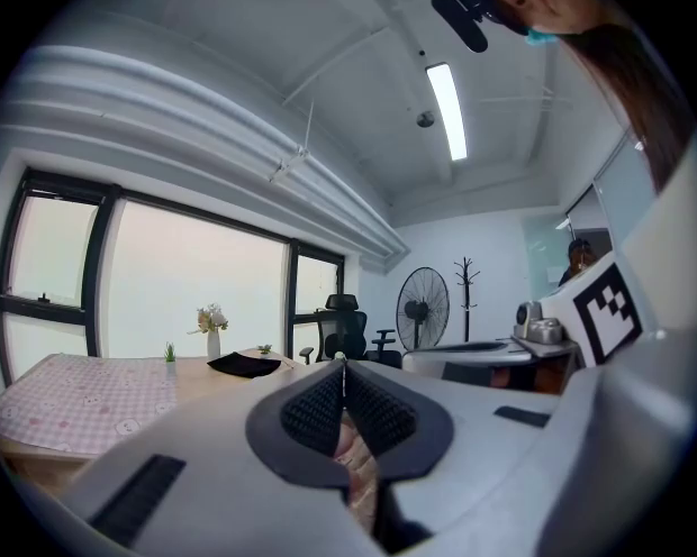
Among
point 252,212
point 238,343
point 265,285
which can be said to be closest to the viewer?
point 252,212

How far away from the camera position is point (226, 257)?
1.331m

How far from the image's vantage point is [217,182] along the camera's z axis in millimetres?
951

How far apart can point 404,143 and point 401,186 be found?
1.141 m

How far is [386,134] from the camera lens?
6.332ft

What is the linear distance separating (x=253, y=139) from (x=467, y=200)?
339.1 centimetres

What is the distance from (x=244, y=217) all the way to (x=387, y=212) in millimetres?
2860

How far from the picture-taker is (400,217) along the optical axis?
3.328m

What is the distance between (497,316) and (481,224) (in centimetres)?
156.4

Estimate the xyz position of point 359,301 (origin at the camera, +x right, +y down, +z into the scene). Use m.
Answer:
(0.161, 0.348, 2.533)

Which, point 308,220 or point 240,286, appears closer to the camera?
point 240,286

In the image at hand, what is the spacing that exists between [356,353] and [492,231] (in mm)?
2904

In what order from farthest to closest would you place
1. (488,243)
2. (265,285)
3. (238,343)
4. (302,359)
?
(488,243) → (302,359) → (265,285) → (238,343)

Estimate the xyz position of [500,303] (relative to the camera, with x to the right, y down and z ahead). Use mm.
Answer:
(2385, 399, 2135)

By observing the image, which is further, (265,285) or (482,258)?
(482,258)

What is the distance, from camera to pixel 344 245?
2237mm

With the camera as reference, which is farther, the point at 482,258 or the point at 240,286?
the point at 482,258

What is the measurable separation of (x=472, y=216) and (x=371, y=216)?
214.3 cm

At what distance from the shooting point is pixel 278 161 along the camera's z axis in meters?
0.994

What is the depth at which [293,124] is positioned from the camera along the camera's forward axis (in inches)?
55.26

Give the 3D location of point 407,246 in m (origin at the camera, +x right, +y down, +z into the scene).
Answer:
(1.046, -0.567, 2.890)

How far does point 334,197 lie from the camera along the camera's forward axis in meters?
1.506

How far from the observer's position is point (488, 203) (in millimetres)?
2392
